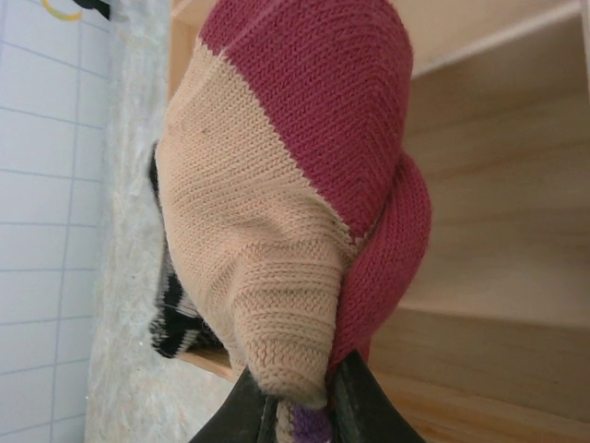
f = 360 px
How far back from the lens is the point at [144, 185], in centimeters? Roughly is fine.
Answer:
Roughly 39 centimeters from the viewpoint.
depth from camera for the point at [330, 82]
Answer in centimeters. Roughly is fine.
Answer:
Roughly 7 centimeters.
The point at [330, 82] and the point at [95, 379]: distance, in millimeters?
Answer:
roughly 534 millimeters
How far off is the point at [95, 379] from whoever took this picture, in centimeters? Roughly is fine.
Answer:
Its depth is about 47 centimeters.
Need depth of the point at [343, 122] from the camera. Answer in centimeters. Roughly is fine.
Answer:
Close to 7 centimeters.
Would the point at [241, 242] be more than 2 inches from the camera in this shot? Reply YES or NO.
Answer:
YES
